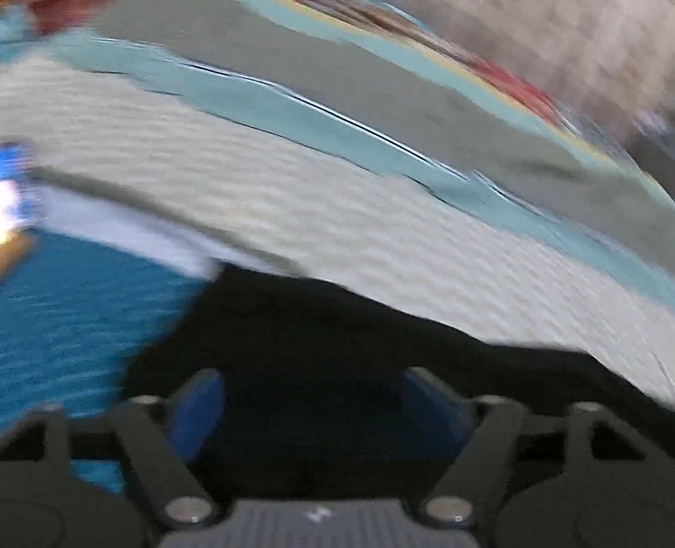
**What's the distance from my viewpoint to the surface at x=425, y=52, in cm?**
82.5 centimetres

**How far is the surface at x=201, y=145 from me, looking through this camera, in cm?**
50.0 centimetres

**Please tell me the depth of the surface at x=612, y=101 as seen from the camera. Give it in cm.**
124.2 centimetres

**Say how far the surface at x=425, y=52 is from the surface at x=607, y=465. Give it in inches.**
36.2 inches

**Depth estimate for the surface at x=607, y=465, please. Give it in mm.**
65 millimetres

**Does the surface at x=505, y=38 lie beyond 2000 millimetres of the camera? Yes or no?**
No

